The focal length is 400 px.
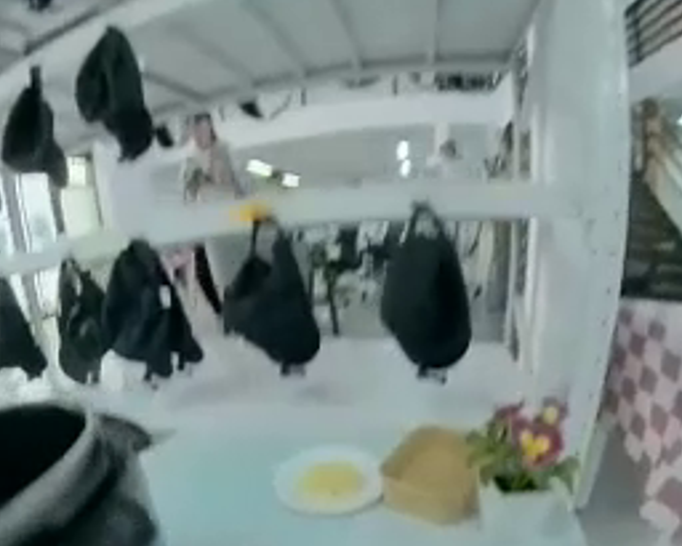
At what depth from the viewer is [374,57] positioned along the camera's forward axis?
1.17 metres

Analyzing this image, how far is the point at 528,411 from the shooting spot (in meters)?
0.37

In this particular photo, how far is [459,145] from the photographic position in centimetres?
498.3

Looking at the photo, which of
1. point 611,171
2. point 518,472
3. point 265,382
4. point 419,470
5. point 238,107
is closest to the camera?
point 518,472

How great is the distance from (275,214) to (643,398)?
1.01 meters

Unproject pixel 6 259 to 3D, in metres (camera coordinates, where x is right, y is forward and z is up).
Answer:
(-0.808, 0.846, 0.093)

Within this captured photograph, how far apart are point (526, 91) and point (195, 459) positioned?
123.1 cm

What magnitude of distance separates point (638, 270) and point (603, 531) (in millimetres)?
2121

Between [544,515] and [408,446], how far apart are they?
0.20 meters

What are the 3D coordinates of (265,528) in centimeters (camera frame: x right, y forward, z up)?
(-8.8, 38.8, -28.7)

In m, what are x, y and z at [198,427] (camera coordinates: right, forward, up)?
(-0.277, 0.702, -0.284)

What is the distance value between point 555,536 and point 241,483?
409mm

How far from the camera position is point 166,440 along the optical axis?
638 millimetres

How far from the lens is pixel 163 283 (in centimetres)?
73.8

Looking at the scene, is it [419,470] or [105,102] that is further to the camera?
[105,102]

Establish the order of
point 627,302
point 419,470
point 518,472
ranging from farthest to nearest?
point 627,302 > point 419,470 > point 518,472

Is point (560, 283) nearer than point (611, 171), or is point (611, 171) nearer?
point (611, 171)

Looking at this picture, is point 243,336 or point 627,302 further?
point 627,302

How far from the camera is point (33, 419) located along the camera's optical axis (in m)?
0.26

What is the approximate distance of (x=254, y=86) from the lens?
128.4 cm

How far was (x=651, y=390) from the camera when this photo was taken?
872mm

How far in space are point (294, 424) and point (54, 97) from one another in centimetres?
100.3

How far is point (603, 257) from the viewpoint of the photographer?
24.45 inches
